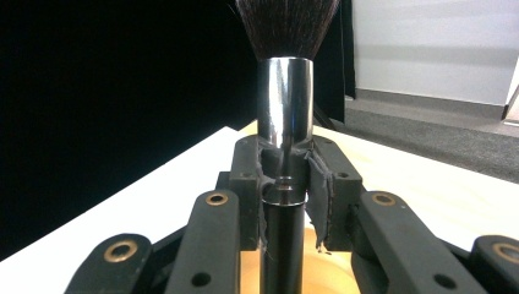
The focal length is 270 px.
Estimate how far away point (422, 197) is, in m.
0.273
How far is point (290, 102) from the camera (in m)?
0.090
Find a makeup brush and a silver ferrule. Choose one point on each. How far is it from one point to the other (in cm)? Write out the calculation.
Makeup brush: at (287, 23), depth ~ 8.3 cm
Silver ferrule: at (285, 72), depth ~ 8.9 cm
Difference across the image ~ 1.4 cm
Depth difference = 8.9 - 8.3 = 0.6 cm
Straight-line distance = sqrt(difference across the image**2 + depth difference**2) = sqrt(1.4**2 + 0.6**2) = 1.5 cm
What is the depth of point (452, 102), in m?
1.338
